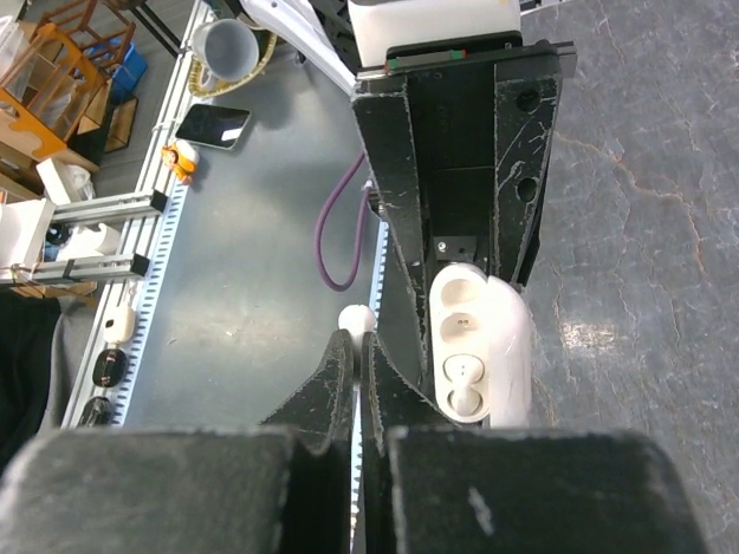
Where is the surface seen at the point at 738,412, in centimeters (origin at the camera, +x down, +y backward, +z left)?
(10.6, -35.7, -28.6)

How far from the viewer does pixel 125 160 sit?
7.448ft

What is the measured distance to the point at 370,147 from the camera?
0.175 metres

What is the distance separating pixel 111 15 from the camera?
2628mm

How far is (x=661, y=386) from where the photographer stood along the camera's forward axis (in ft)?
1.257

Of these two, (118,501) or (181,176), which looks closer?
(118,501)

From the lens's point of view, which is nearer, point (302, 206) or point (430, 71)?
point (430, 71)

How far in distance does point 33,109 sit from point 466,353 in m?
2.548

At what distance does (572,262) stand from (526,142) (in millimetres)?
318

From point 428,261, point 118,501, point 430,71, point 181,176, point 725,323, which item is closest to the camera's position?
point 118,501

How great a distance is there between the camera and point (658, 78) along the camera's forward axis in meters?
0.475

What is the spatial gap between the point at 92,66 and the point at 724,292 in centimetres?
271.6

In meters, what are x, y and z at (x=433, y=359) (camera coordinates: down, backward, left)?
(0.035, -0.194, -0.027)

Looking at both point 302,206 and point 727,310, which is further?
point 302,206

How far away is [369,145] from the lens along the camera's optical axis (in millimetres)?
175

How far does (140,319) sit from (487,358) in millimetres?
612

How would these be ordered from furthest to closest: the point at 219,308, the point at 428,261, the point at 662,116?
the point at 219,308 → the point at 662,116 → the point at 428,261

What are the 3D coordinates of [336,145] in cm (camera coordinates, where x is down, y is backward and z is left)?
(-17.6, -62.2, 4.5)

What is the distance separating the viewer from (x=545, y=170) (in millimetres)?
172

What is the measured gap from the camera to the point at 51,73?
84.76 inches

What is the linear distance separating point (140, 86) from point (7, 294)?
1973 millimetres

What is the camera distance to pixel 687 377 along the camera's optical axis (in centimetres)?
37.8
